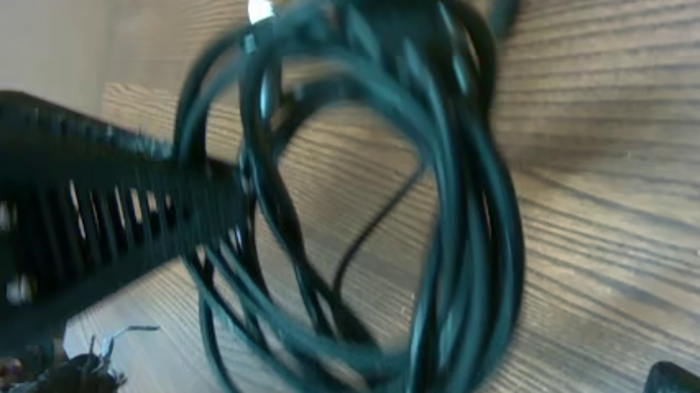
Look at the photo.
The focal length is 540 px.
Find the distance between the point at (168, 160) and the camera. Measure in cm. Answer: around 15.9 cm
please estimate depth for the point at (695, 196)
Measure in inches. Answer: around 7.5 in
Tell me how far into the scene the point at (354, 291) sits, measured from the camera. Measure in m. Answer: around 0.338 m
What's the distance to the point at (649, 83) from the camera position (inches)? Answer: around 8.1 in
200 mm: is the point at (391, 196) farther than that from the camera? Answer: yes
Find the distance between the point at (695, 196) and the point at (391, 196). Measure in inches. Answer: around 6.5 in
